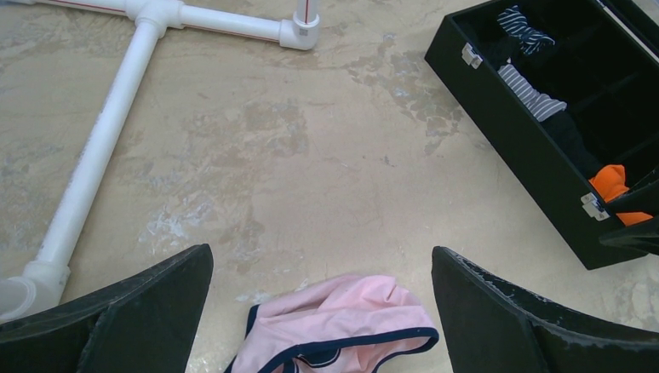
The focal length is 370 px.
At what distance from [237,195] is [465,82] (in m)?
0.32

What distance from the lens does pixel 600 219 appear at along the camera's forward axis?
1.253 ft

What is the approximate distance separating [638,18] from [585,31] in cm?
6.5

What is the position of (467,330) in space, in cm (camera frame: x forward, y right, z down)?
(10.5, 4.0, 4.2)

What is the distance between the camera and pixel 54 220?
34.8 cm

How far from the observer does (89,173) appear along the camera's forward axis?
0.37 m

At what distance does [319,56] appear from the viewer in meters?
0.51

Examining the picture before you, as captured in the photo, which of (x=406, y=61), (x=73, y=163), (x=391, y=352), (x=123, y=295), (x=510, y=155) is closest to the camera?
(x=123, y=295)

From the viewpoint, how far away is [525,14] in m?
0.53

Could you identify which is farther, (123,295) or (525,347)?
(123,295)

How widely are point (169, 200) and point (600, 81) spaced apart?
568 mm

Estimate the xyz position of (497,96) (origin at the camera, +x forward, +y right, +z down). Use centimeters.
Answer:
(44.0, 20.4, -10.9)

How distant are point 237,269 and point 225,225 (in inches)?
1.98

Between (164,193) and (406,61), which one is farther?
(406,61)

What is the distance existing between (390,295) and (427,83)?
30.9cm

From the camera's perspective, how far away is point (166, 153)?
0.42 metres

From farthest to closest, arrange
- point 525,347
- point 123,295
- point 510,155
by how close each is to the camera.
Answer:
point 510,155, point 123,295, point 525,347

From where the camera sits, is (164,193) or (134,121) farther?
(134,121)

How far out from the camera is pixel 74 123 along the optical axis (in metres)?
0.42

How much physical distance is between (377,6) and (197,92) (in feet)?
1.00

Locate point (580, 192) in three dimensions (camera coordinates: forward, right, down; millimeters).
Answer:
(392, 275, 6)

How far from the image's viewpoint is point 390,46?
1.749ft

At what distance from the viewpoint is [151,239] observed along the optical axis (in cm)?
37.9
